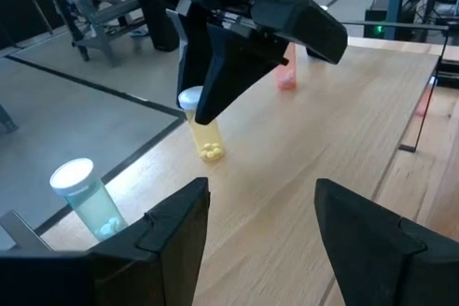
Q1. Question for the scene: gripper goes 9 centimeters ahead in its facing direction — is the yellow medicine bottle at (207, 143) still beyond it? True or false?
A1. true

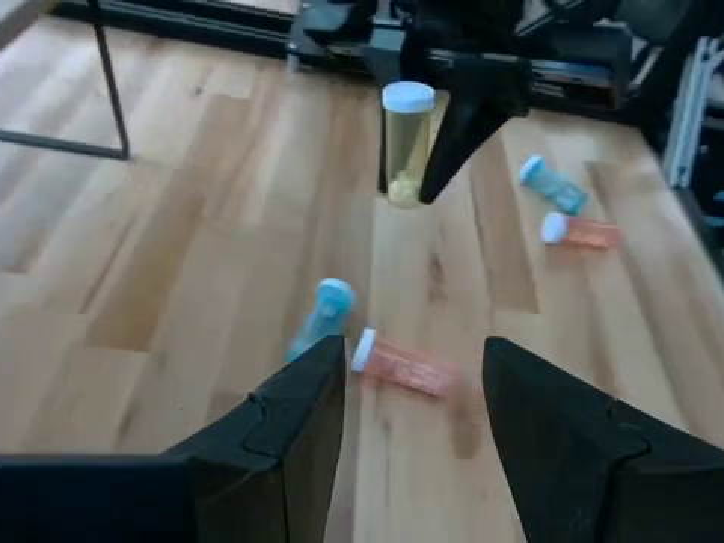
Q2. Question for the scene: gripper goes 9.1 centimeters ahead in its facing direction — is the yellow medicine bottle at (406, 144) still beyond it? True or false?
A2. true

